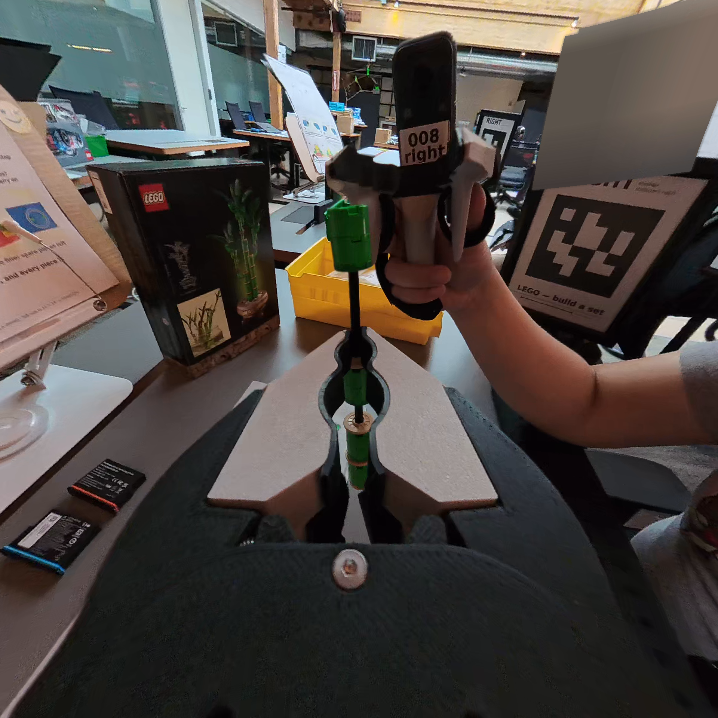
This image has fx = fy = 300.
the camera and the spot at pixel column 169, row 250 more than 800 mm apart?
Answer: no
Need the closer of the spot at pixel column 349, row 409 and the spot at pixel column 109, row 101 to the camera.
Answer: the spot at pixel column 349, row 409
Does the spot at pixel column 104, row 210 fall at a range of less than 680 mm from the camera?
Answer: yes
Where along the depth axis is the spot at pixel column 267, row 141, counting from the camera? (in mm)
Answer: 3793 mm
